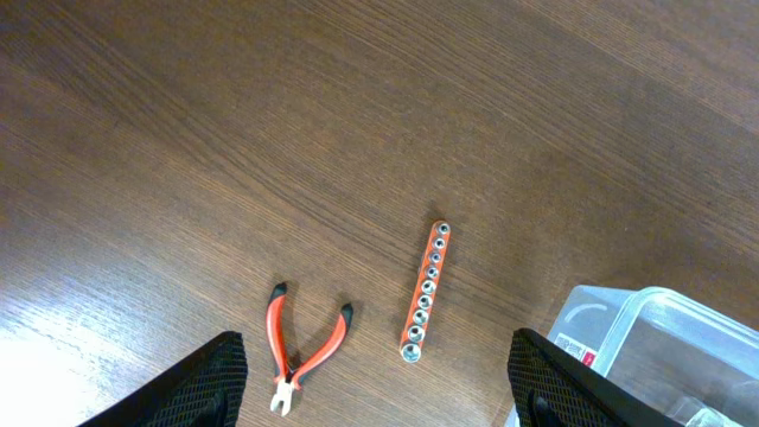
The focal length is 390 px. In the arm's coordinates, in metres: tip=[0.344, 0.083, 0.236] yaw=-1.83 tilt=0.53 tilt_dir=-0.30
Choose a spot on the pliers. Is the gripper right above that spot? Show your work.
Pliers: at (288, 377)
Where the gripper would land: (372, 272)
Gap right in the picture ≈ -0.071 m
Gap up in the picture ≈ -0.088 m
Picture right, in the arm's axes = (cos(yaw), sin(yaw)) = (cos(-1.83), sin(-1.83)) = (-0.256, -0.967)
Picture up, in the arm's axes = (-sin(yaw), cos(yaw)) = (0.967, -0.256)
Move = gap right × picture right + gap up × picture up = -0.071 × (-0.256, -0.967) + (-0.088) × (0.967, -0.256) = (-0.067, 0.091) m
Goal = tip + move = (0.344, 0.083) + (-0.067, 0.091) = (0.277, 0.174) m
Distance to move = √((-0.067)² + 0.091²) = 0.113 m
Lined up (within 0.02 m)? 0.113 ≥ 0.02, so no
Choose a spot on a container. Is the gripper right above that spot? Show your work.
Container: at (668, 349)
Where the gripper would land: (372, 272)
Gap right in the picture ≈ 0.269 m
Gap up in the picture ≈ -0.069 m
Picture right, in the arm's axes = (cos(yaw), sin(yaw)) = (cos(-1.83), sin(-1.83)) = (-0.256, -0.967)
Picture up, in the arm's axes = (-sin(yaw), cos(yaw)) = (0.967, -0.256)
Move = gap right × picture right + gap up × picture up = 0.269 × (-0.256, -0.967) + (-0.069) × (0.967, -0.256) = (-0.136, -0.242) m
Goal = tip + move = (0.344, 0.083) + (-0.136, -0.242) = (0.208, -0.159) m
Distance to move = √((-0.136)² + (-0.242)²) = 0.278 m
Lined up (within 0.02 m)? 0.278 ≥ 0.02, so no
